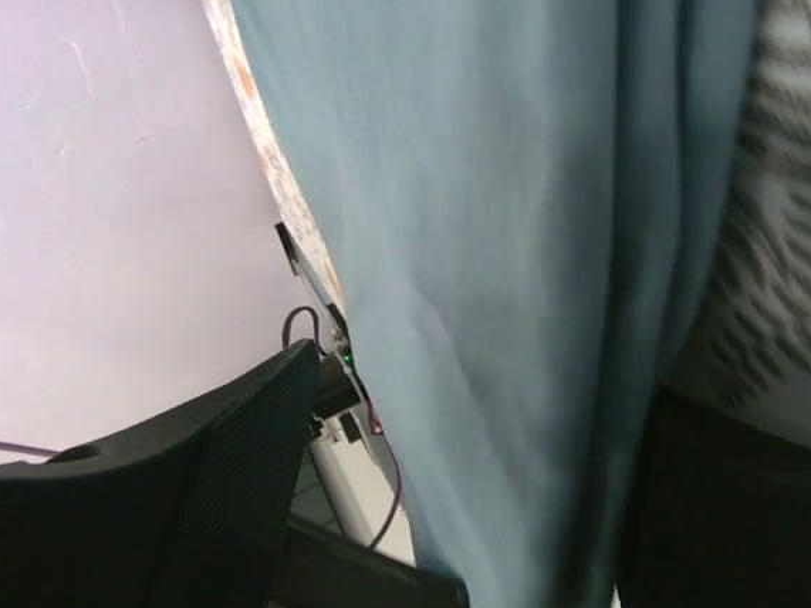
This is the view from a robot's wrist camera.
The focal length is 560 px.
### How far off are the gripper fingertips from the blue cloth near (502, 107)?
7.5 cm

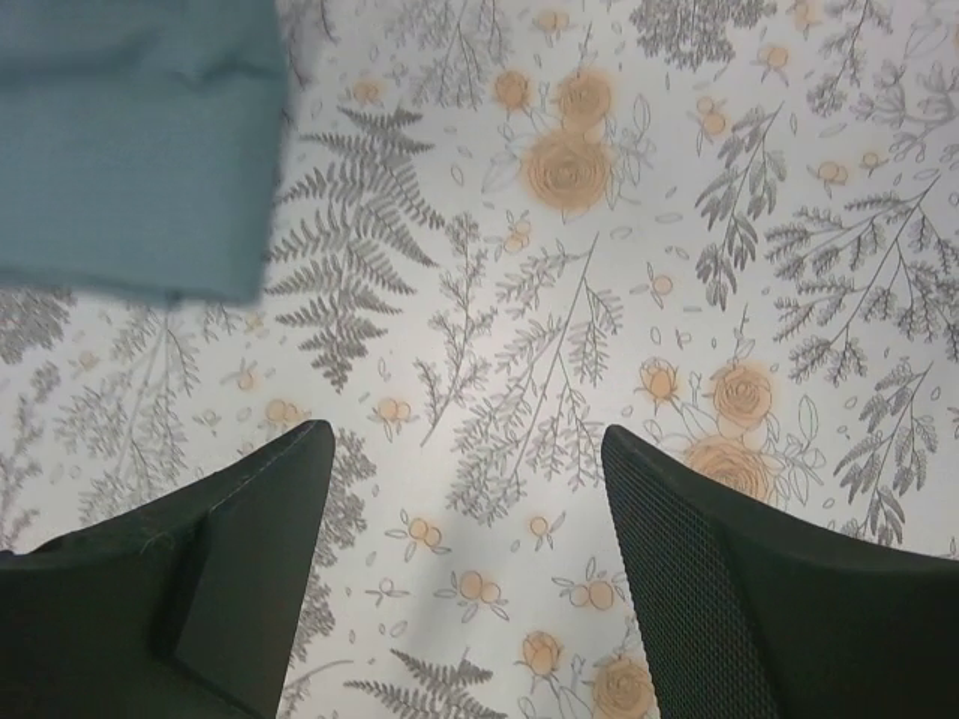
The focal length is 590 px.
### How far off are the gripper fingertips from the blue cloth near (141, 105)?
25.8 cm

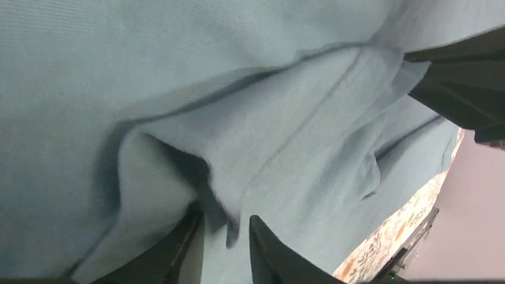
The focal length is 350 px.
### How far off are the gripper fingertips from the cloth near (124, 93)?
6.9 cm

